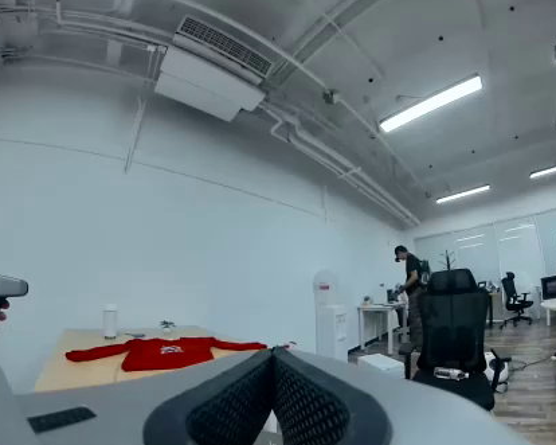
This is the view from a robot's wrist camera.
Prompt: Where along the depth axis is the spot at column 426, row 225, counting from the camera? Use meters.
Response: 4.63 m.

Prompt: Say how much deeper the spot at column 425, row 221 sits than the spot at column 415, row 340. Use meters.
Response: 2.29 m.

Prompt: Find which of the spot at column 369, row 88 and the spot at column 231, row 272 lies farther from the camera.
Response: The spot at column 369, row 88.

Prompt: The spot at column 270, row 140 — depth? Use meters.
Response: 2.79 m.

